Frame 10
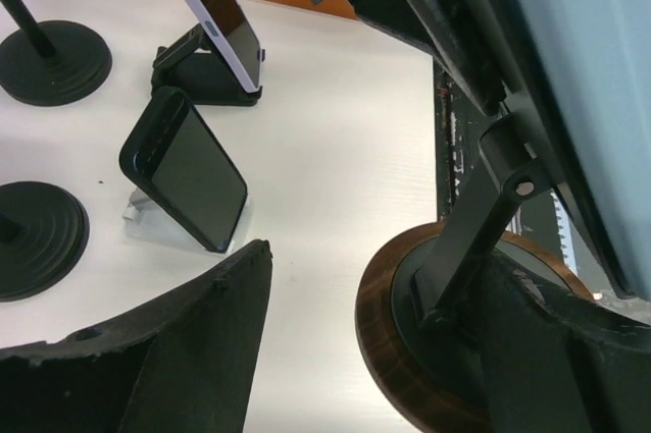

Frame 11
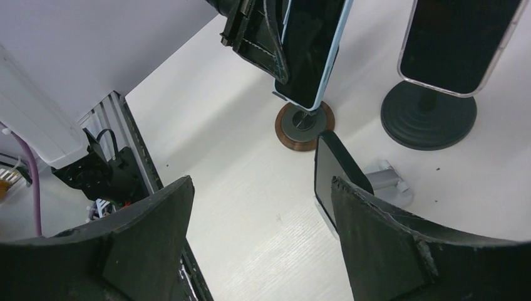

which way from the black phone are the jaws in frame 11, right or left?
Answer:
left
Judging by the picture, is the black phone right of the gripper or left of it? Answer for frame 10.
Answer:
left
